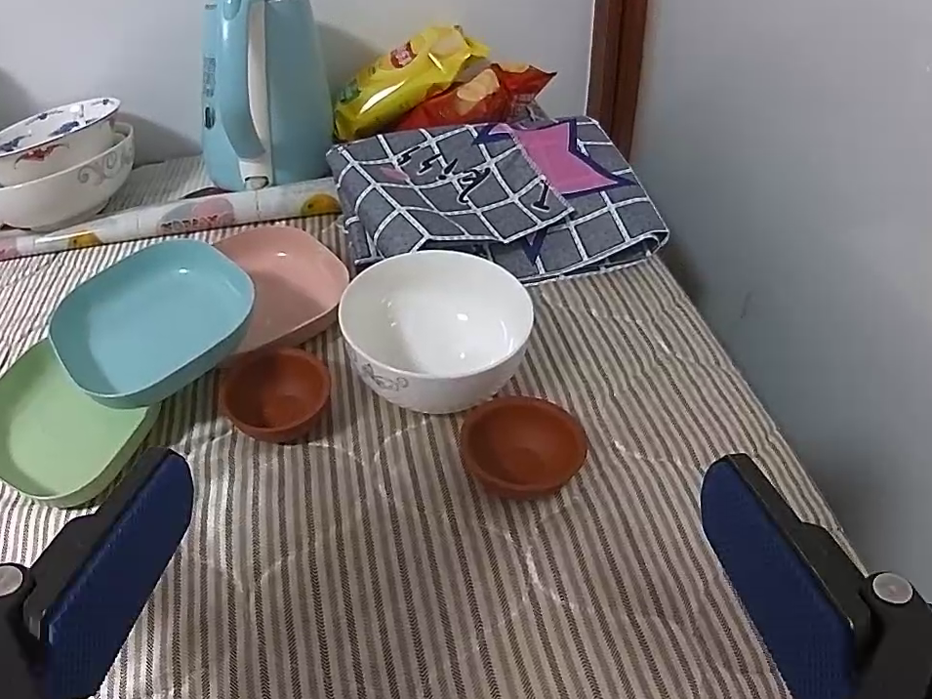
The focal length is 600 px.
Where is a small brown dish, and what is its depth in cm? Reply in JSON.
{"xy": [524, 447], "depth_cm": 34.2}
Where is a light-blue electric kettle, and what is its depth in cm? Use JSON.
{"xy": [264, 77], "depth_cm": 52.5}
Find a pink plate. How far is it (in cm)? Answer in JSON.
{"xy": [297, 275], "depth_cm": 48.8}
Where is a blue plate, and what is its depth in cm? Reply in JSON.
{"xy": [155, 319], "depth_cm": 39.0}
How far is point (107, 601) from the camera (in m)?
0.071
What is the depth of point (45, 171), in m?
0.491
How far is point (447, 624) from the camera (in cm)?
27.0
